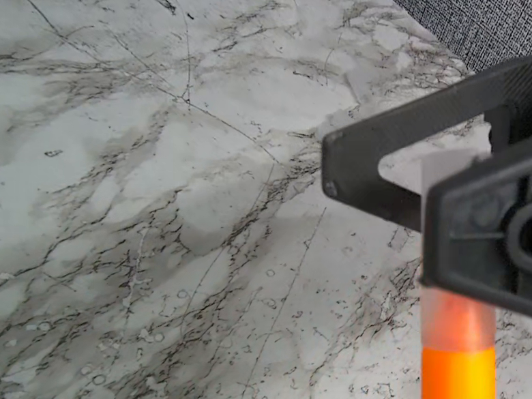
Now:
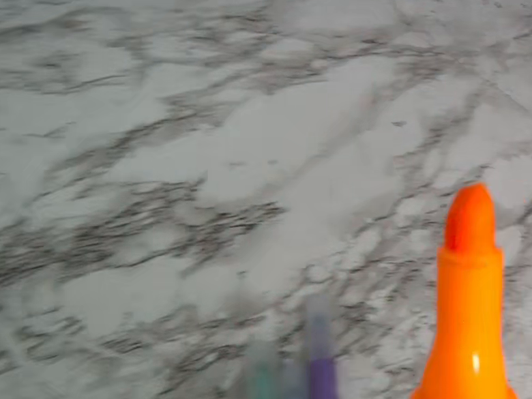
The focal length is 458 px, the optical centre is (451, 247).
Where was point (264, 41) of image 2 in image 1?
out of view
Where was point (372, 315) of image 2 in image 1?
[13, 393]
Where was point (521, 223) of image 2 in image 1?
[228, 245]
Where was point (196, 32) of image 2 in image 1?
out of view
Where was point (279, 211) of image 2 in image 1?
out of view
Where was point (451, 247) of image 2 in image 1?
moved
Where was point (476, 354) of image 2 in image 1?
moved
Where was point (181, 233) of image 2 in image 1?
out of view
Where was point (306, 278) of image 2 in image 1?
out of view
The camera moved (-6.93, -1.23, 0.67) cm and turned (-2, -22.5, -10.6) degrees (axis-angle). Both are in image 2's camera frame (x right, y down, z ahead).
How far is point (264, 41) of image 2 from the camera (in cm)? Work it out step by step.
Same point in image 1: out of view, so can't triangulate
Estimated depth ≈ 36.9 cm
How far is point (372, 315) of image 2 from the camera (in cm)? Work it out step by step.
Same point in image 1: (13, 393)
Lens distortion: small, but non-square pixels can throw off triangulation
Estimated depth ≈ 27.7 cm
